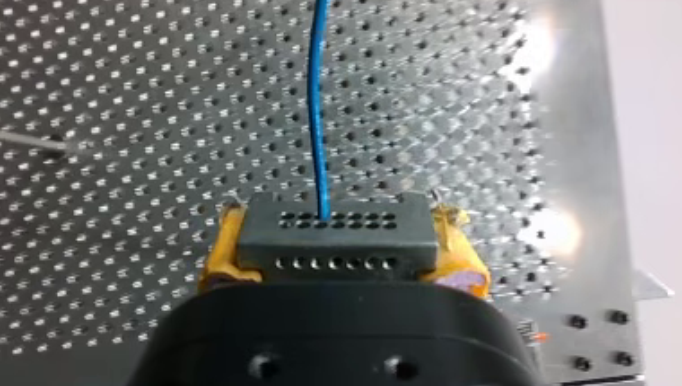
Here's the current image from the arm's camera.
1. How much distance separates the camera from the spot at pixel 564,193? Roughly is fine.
41cm.
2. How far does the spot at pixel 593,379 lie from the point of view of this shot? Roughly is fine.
41cm.
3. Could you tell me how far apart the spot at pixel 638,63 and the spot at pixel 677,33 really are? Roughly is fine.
4cm.
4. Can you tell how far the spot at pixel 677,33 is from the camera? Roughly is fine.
41cm.
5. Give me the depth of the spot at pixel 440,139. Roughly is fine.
41cm.
